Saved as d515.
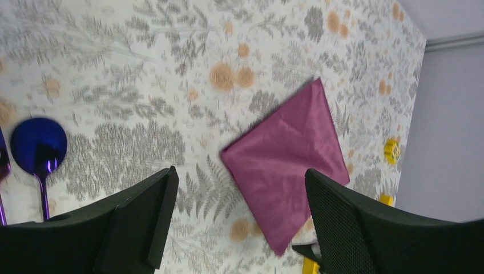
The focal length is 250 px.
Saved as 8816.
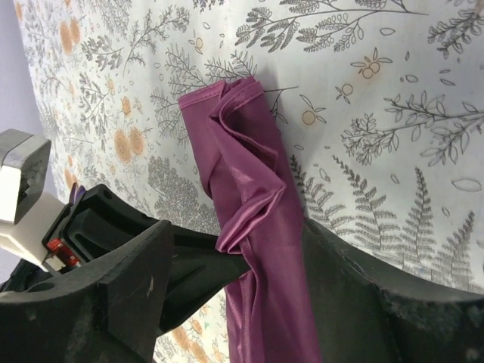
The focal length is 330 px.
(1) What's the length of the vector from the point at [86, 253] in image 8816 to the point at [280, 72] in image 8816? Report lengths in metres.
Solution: about 0.156 m
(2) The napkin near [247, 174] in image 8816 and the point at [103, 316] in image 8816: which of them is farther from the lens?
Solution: the napkin near [247, 174] in image 8816
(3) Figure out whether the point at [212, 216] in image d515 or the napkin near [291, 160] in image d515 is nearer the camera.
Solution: the point at [212, 216] in image d515
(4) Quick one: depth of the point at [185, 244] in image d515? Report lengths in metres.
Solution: about 0.336 m
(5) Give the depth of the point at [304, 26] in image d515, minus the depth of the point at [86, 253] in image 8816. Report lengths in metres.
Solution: 0.241 m
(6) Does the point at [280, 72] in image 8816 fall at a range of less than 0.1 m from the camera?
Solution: nope
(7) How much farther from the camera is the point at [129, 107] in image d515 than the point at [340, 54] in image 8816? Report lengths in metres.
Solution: 0.110 m
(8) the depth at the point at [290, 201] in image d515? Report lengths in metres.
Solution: about 0.459 m
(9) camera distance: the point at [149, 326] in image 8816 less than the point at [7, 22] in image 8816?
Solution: yep
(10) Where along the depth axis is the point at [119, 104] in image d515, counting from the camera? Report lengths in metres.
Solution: about 0.266 m
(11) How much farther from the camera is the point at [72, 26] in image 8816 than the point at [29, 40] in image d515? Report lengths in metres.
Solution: 0.186 m
